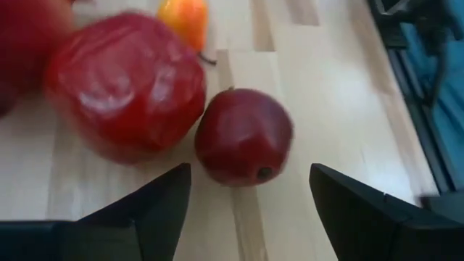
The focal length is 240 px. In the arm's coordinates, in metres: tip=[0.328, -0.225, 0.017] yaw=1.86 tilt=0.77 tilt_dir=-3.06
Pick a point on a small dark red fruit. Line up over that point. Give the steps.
Small dark red fruit: at (243, 138)
Going straight down, the gripper lands at: (255, 173)
Gap right in the image: about -0.010 m
Gap up in the image: about 0.009 m
Image right, in the arm's axes = (cos(yaw), sin(yaw)) = (cos(1.86), sin(1.86)) = (-0.285, 0.958)
Image up, in the arm's axes = (-sin(yaw), cos(yaw)) = (-0.958, -0.285)
Move = gap right * image right + gap up * image up = -0.010 * (-0.285, 0.958) + 0.009 * (-0.958, -0.285) = (-0.006, -0.012) m
Target = tip + move = (0.328, -0.225) + (-0.006, -0.012) = (0.322, -0.237) m
Length of the move = sqrt((-0.006)^2 + (-0.012)^2) = 0.013 m
Lined up before moving (within 0.02 m)? 0.013 < 0.02, so yes
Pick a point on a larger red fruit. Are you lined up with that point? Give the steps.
Larger red fruit: at (124, 83)
Going straight down, the gripper lands at: (255, 173)
Gap right in the image: about -0.054 m
Gap up in the image: about 0.021 m
Image right, in the arm's axes = (cos(yaw), sin(yaw)) = (cos(1.86), sin(1.86)) = (-0.285, 0.958)
Image up, in the arm's axes = (-sin(yaw), cos(yaw)) = (-0.958, -0.285)
Move = gap right * image right + gap up * image up = -0.054 * (-0.285, 0.958) + 0.021 * (-0.958, -0.285) = (-0.005, -0.058) m
Target = tip + move = (0.328, -0.225) + (-0.005, -0.058) = (0.323, -0.283) m
Length of the move = sqrt((-0.005)^2 + (-0.058)^2) = 0.058 m
Lined up (within 0.02 m)? 0.058 >= 0.02, so no
